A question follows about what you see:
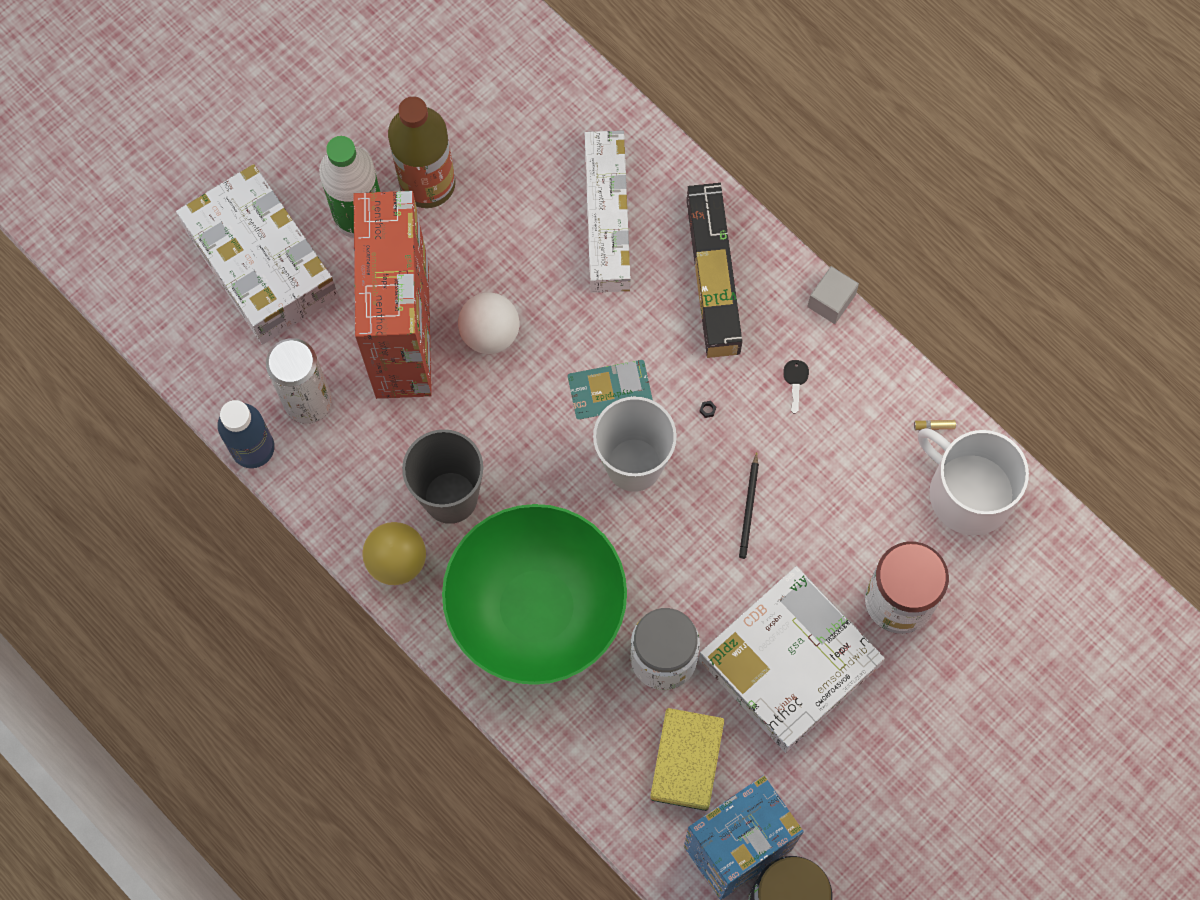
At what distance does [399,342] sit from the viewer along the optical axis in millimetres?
2228

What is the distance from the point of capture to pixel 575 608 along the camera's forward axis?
232.3 cm

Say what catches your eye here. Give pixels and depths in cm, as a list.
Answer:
- bottle (346, 179): 232.0 cm
- block (833, 295): 238.7 cm

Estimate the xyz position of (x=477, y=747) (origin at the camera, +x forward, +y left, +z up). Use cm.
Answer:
(305.1, 17.0, -41.3)

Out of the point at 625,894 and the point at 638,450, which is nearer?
the point at 638,450

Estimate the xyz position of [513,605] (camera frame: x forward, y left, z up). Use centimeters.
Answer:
(232.5, 9.2, -16.5)

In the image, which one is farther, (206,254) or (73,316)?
(73,316)

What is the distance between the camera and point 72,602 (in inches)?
122.65

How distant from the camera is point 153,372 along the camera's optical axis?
2.408 meters

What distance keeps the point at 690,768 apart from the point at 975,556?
38.4cm

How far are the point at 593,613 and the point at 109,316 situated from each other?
634 millimetres

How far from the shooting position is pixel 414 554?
2.288 m

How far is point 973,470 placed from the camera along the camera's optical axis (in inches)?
93.07

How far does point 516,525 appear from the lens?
7.596 feet

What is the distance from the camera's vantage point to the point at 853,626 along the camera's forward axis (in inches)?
89.72

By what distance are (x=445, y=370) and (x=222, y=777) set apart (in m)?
0.906

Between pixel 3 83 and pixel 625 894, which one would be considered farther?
pixel 625 894

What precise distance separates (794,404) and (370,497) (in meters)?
0.470
